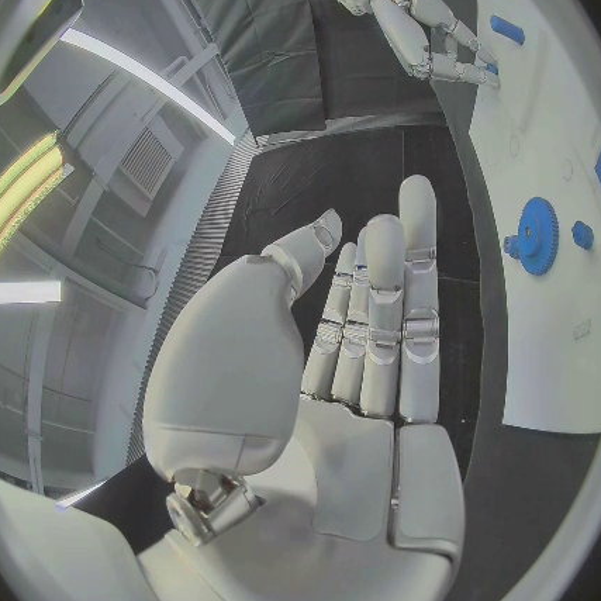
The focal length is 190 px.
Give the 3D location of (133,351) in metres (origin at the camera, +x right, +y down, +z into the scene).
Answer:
(-1.253, 0.324, 1.088)

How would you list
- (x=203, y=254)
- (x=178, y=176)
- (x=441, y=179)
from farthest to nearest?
(x=178, y=176) → (x=203, y=254) → (x=441, y=179)

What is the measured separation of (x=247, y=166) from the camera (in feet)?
4.285

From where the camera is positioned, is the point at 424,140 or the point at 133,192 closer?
the point at 424,140

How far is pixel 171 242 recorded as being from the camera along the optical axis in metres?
1.295

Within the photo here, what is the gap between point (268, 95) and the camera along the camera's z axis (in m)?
0.954

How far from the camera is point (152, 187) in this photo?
1.282 m

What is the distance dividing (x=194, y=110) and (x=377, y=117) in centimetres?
141.4

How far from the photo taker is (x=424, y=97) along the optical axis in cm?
67.8

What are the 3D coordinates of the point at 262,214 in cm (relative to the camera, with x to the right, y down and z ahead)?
(-21.4, -39.0, 102.5)

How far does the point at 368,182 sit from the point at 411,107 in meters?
0.519

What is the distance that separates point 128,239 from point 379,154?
1.985 meters

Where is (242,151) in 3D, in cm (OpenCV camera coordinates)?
(-51.0, -106.3, 145.0)

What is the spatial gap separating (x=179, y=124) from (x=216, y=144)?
0.488 metres

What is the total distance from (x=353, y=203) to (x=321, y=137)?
0.565 metres

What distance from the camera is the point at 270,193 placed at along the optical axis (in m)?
1.061

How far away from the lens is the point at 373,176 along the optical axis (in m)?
0.806

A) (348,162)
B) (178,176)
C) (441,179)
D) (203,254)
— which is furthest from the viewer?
(178,176)

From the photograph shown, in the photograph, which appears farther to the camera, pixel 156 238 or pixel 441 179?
pixel 156 238

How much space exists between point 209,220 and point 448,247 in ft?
4.742

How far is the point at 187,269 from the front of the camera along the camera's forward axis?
1.166 metres

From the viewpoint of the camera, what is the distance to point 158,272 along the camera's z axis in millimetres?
1218

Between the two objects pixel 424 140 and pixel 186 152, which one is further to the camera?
pixel 186 152
